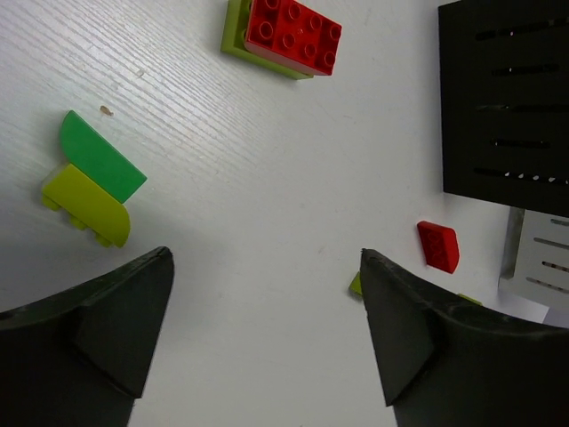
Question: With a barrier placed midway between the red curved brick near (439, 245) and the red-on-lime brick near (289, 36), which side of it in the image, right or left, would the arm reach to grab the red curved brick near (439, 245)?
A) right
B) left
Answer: A)

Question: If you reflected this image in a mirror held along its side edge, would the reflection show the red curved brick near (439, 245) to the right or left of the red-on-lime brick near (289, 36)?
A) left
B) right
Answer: A)

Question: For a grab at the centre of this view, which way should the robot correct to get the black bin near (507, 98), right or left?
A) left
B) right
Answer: B)

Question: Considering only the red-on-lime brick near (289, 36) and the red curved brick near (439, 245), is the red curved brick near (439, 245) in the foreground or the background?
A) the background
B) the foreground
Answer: A)

